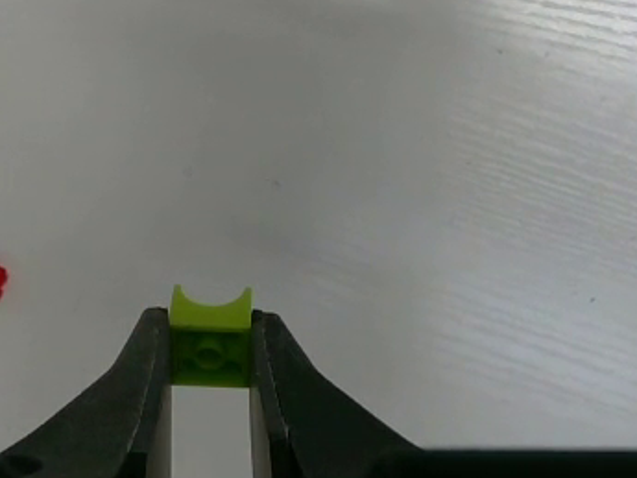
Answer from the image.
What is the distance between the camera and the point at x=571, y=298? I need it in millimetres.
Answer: 247 mm.
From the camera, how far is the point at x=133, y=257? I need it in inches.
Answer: 10.4 in.
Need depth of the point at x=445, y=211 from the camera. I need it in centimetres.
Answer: 24.1 cm.
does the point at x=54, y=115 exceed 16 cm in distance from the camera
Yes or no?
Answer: Yes.
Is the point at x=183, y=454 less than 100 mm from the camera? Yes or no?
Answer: No.
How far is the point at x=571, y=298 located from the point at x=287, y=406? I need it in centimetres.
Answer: 17.6 cm.
